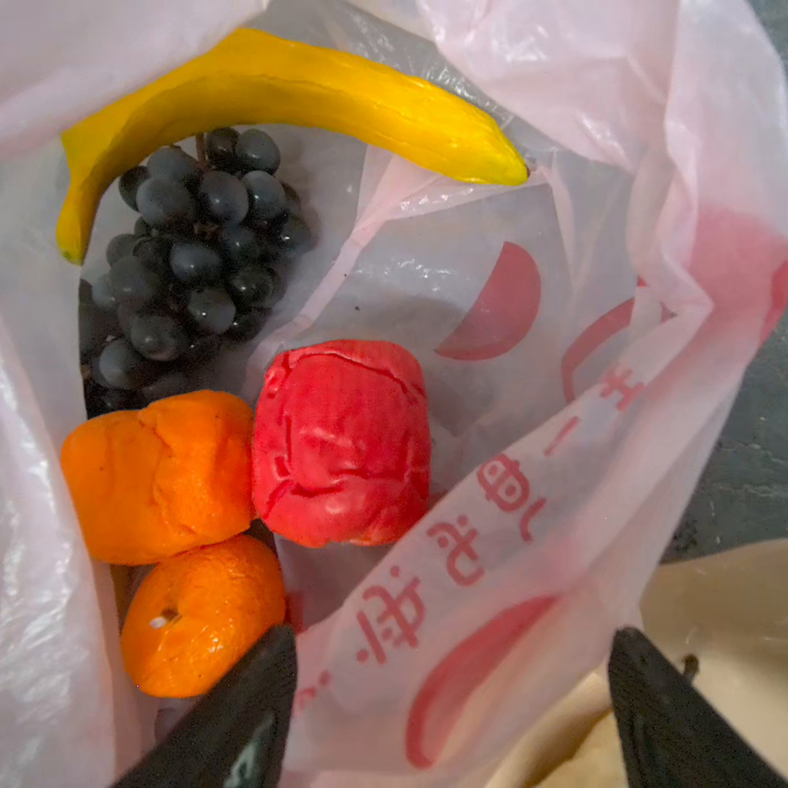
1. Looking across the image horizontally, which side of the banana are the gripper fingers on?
right
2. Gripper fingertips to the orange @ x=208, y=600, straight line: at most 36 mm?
nope
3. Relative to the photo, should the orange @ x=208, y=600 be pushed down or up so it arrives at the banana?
up
